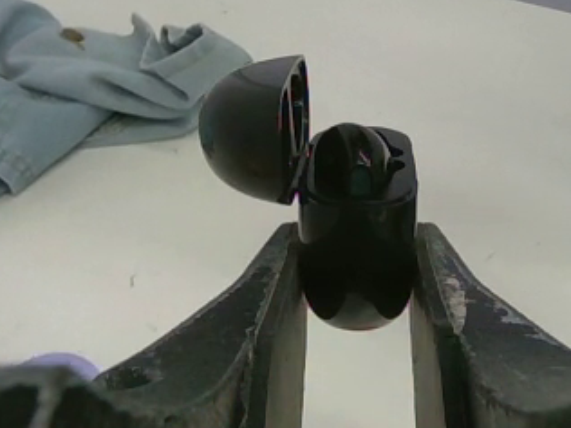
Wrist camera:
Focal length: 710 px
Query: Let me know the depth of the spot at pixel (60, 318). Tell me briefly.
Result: Maybe 39.2 centimeters.
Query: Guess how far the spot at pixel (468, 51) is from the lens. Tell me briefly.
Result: About 61.5 centimeters.
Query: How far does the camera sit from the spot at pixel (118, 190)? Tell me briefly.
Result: Estimated at 47.2 centimeters.
